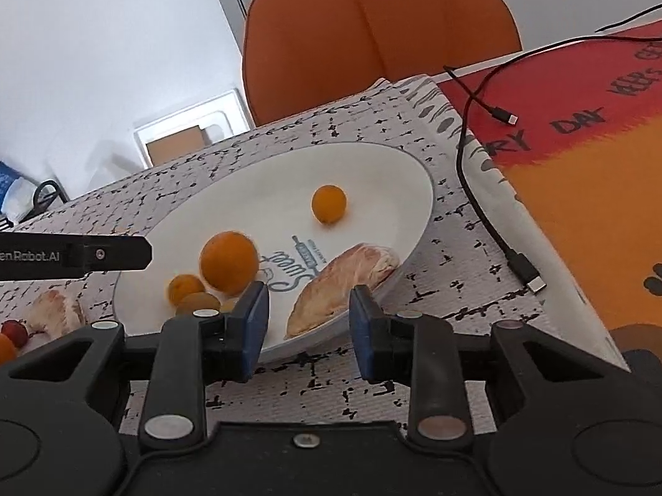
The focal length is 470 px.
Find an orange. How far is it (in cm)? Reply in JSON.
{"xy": [229, 259], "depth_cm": 27.1}
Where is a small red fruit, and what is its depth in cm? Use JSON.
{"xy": [14, 332], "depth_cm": 31.4}
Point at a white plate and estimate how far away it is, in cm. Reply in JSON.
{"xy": [263, 200], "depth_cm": 35.4}
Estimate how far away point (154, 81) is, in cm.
174.8
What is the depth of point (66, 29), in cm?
163.3
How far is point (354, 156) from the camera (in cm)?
33.3
